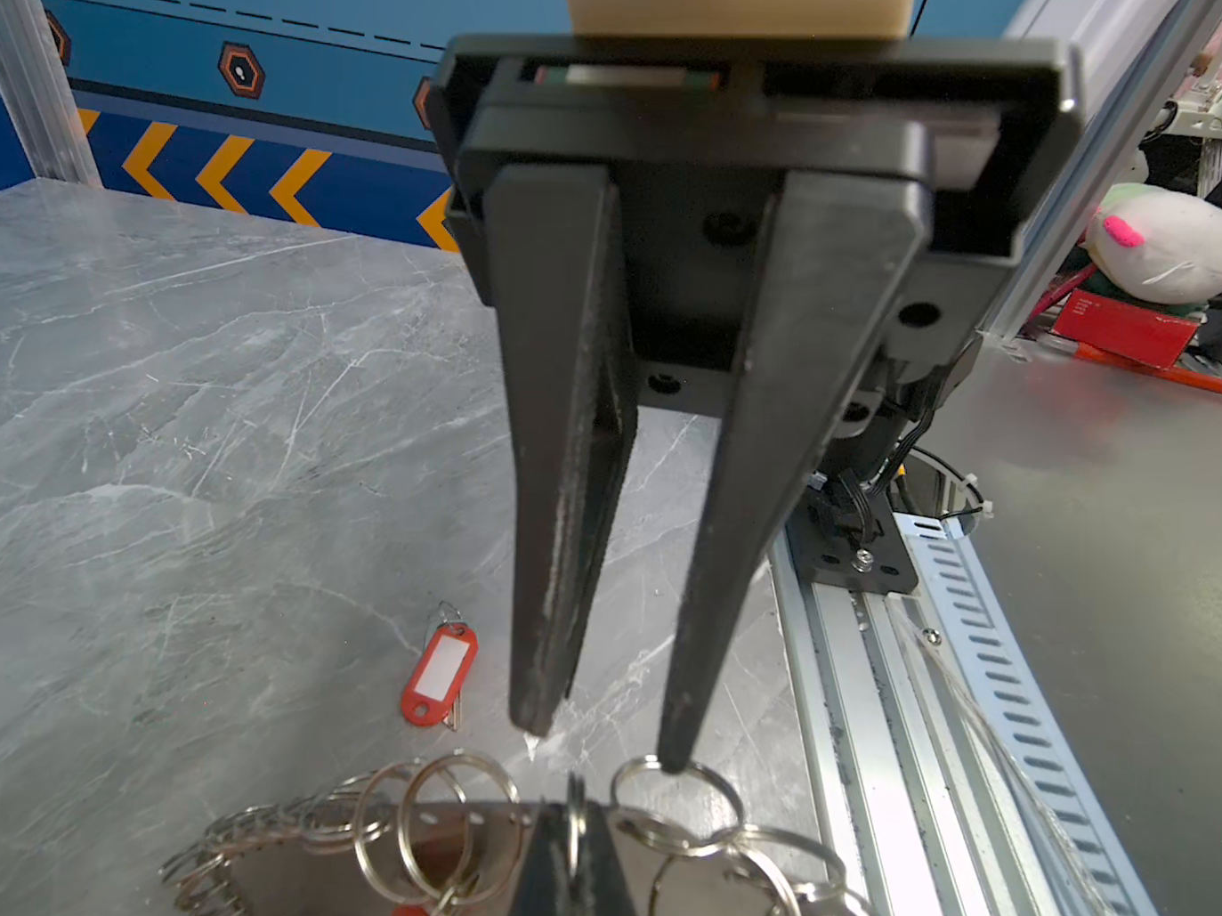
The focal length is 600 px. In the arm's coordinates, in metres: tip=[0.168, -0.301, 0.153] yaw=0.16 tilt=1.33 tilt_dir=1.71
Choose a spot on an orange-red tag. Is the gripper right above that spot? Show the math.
Orange-red tag: pixel (442, 669)
Going straight down, the gripper lands: below the picture
Gap right in the picture ≈ -0.040 m
Gap up in the picture ≈ 0.121 m
Picture right, in the arm's axes = (cos(yaw), sin(yaw)) = (cos(0.16), sin(0.16)) = (0.987, 0.159)
Picture up, in the arm's axes = (-sin(yaw), cos(yaw)) = (-0.159, 0.987)
Move = gap right × picture right + gap up × picture up = -0.040 × (0.987, 0.159) + 0.121 × (-0.159, 0.987) = (-0.059, 0.113) m
Goal = tip + move = (0.168, -0.301) + (-0.059, 0.113) = (0.109, -0.188) m
Length of the move = √((-0.059)² + 0.113²) = 0.127 m
Lined up (within 0.02 m)? 0.127 ≥ 0.02, so no
